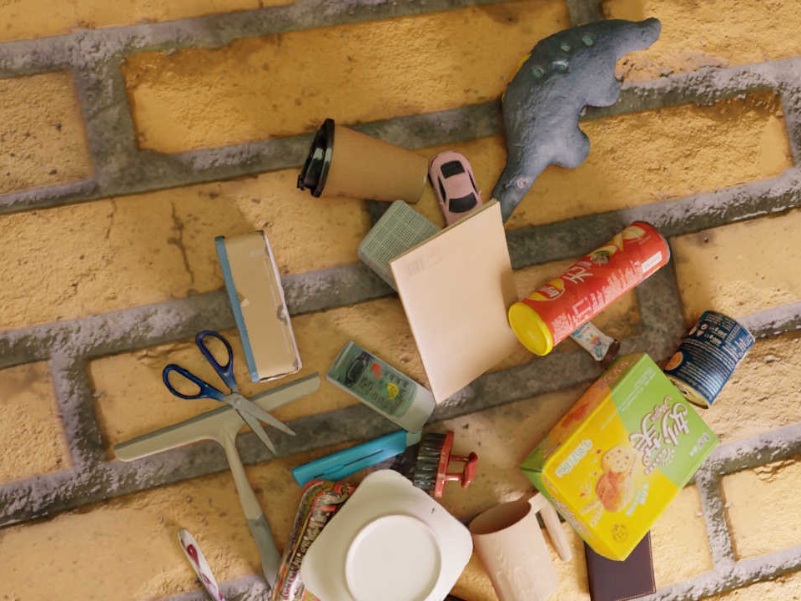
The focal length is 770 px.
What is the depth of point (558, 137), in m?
0.92
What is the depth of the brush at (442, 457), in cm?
89.1
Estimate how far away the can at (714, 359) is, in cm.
99.9
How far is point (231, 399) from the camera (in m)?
0.89
